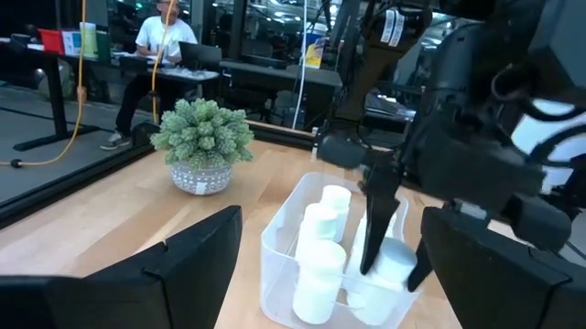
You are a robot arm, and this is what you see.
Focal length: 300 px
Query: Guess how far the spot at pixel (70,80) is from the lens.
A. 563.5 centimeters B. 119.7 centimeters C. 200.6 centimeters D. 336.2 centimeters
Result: D
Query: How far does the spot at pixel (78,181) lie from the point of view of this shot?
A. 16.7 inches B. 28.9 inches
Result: A
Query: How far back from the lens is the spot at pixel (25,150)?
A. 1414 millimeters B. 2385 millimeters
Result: B
